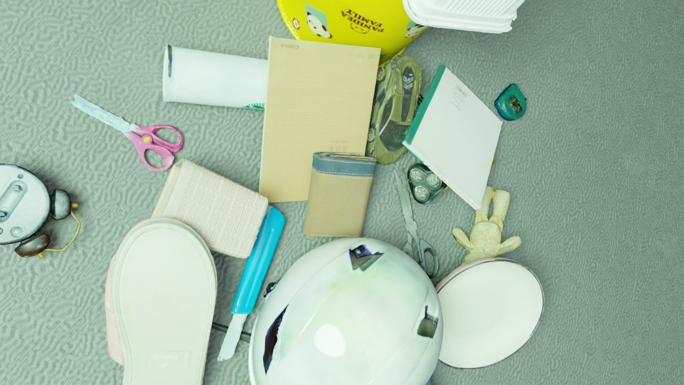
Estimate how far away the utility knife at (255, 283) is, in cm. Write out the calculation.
Opposite edges: (277, 208), (220, 361)
Physical size across the line of sight ≈ 20.8 cm
Apparent size = √((277 - 220)² + (361 - 208)²) = 163 px
Focal length ≈ 490 px
Distance from the camera = focal length × physical size / apparent size = 490 × 20.8 / 163 = 62.5 cm
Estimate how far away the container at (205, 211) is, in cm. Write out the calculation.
Opposite edges: (163, 188), (258, 234)
Physical size across the line of sight ≈ 12.6 cm
Apparent size = √((258 - 163)² + (234 - 188)²) = 106 px
Distance from the camera = focal length × physical size / apparent size = 490 × 12.6 / 106 = 58.2 cm
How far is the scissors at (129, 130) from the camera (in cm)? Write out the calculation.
Opposite edges: (71, 104), (183, 140)
Physical size across the line of sight ≈ 14.0 cm
Apparent size = √((183 - 71)² + (140 - 104)²) = 118 px
Distance from the camera = focal length × physical size / apparent size = 490 × 14.0 / 118 = 58.1 cm
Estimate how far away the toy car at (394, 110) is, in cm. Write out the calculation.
Opposite edges: (402, 56), (385, 164)
Physical size across the line of sight ≈ 15.8 cm
Apparent size = √((402 - 385)² + (164 - 56)²) = 109 px
Distance from the camera = focal length × physical size / apparent size = 490 × 15.8 / 109 = 71.0 cm
